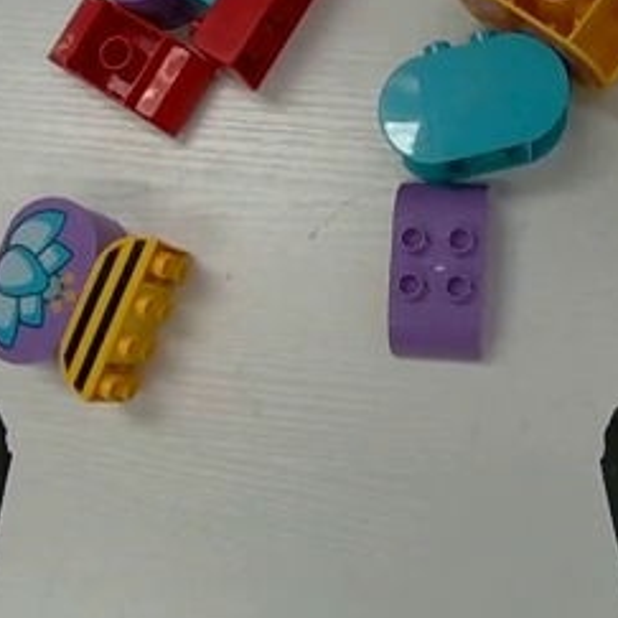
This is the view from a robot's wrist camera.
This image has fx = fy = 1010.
Q: From the camera's view, to reach the yellow striped brick at pixel [123, 319], which way must the purple brick at pixel [441, 268] travel horizontally?
A: Left.
Q: Is a finger opening of 2.1 cm wide enough for the yellow striped brick at pixel [123, 319]? Write 1 for yes and 0 for no.
A: 0
